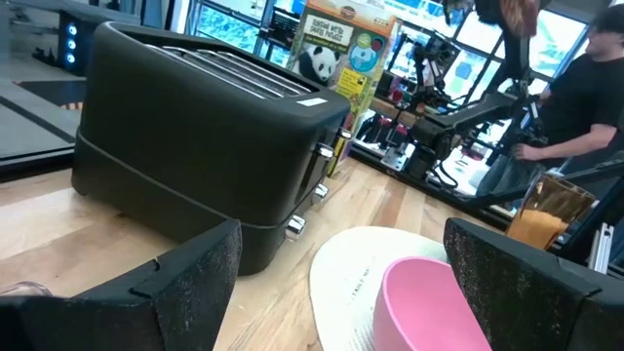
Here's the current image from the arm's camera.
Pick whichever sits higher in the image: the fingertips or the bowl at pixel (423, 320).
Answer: the fingertips
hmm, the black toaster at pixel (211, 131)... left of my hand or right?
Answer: left
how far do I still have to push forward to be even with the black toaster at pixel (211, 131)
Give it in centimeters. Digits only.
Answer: 15.2
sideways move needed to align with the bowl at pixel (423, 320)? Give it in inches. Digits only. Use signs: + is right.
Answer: +3.9
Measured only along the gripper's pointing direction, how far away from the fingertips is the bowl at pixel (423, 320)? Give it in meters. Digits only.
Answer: 0.150
